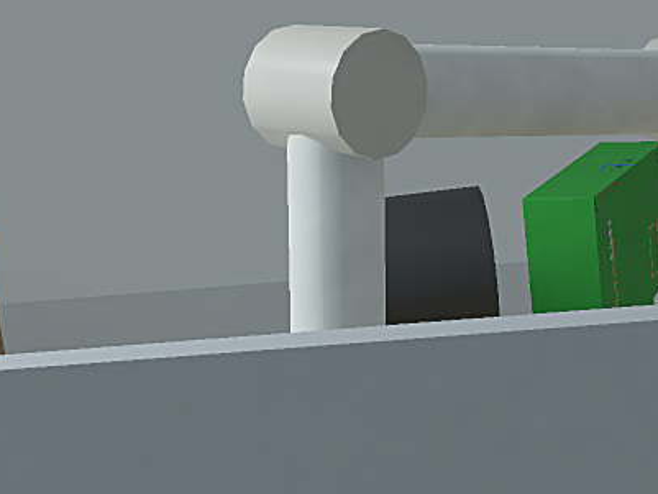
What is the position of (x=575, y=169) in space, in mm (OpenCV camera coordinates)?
(203, -64, 1543)

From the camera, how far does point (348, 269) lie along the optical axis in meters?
0.97

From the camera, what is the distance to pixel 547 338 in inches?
27.85

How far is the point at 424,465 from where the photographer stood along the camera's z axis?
726 millimetres

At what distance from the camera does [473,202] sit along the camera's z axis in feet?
4.08

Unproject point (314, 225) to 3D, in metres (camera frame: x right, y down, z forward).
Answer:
(-0.008, -0.011, 0.970)

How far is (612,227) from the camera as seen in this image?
148.6 cm

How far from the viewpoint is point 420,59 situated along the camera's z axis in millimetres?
969

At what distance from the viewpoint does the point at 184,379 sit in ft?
2.39

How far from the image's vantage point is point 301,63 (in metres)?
0.95

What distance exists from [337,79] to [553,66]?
0.17 meters

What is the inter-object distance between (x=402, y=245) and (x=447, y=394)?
1.674 ft

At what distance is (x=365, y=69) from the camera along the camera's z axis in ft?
3.10

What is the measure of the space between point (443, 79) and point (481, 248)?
0.813ft

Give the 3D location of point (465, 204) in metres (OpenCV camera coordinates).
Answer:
(0.090, -0.028, 1.242)
